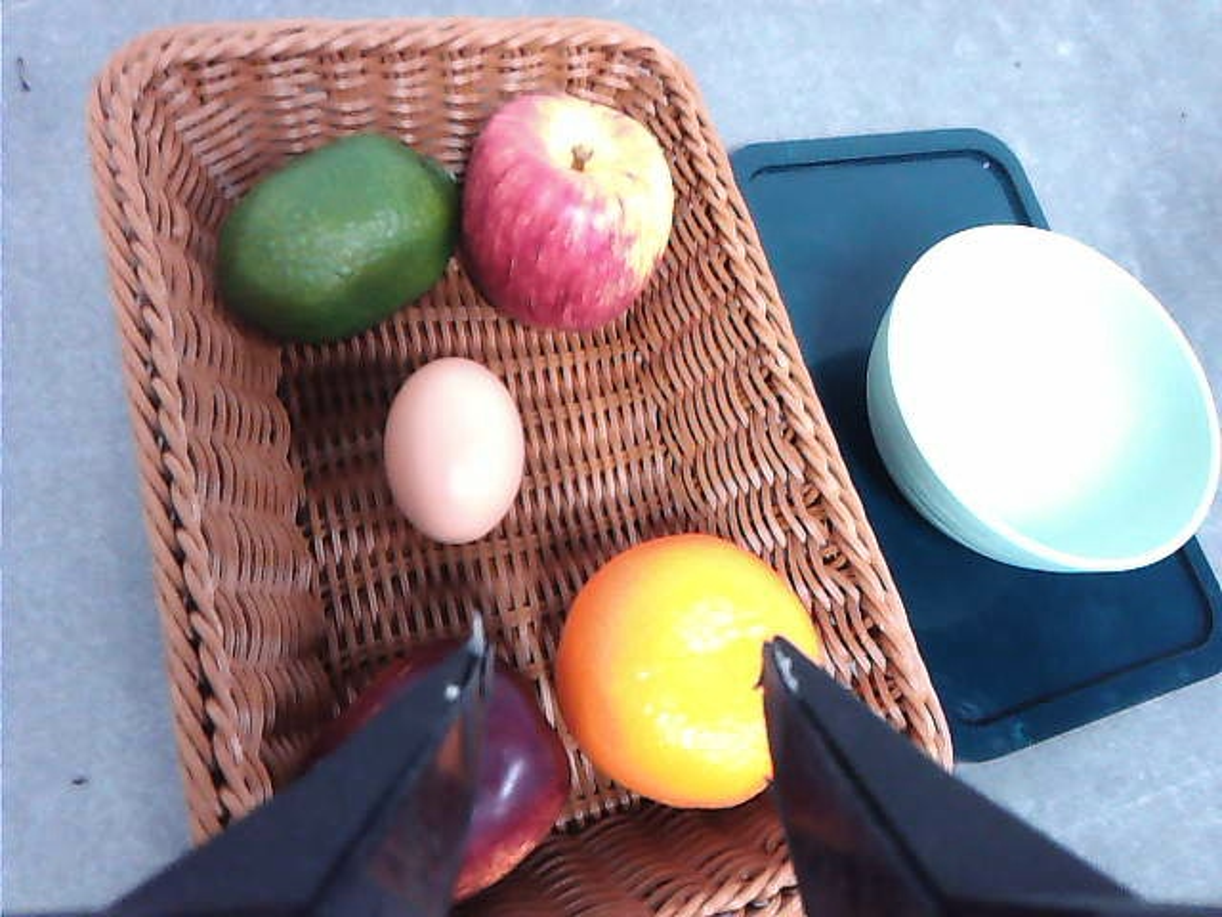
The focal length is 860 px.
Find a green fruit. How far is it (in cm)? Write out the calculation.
Position in the image: (340, 237)
Edges: (232, 307), (444, 171)
Size in pixels = sqrt((444 - 232)^2 + (307 - 171)^2) = 252 px
Actual size ≈ 8.0 cm
Distance = focal length * actual size / size in pixels = 860 * 8.0 / 252 = 27.3 cm
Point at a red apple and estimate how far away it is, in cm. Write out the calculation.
Position in the image: (566, 191)
Edges: (547, 324), (584, 102)
Size in pixels = sqrt((584 - 547)^2 + (324 - 102)^2) = 225 px
Actual size ≈ 7.4 cm
Distance = focal length * actual size / size in pixels = 860 * 7.4 / 225 = 28.3 cm
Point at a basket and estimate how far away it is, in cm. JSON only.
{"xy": [673, 419], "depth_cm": 32.2}
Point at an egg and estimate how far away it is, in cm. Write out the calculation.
Position in the image: (451, 449)
Edges: (454, 358), (454, 543)
Size in pixels = 543 - 358 = 185 px
Actual size ≈ 5.9 cm
Distance = focal length * actual size / size in pixels = 860 * 5.9 / 185 = 27.4 cm
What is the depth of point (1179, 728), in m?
0.354
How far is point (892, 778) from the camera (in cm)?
8.8
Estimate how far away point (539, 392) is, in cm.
31.8
